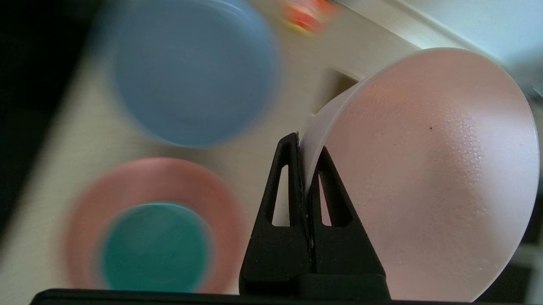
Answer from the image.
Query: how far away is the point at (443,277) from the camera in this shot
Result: 176 millimetres
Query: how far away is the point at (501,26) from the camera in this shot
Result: 410 millimetres
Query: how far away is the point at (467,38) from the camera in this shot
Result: 447 millimetres
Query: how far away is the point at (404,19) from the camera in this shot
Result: 436 millimetres
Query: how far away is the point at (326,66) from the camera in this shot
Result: 408 millimetres
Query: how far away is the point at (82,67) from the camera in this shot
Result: 334 millimetres
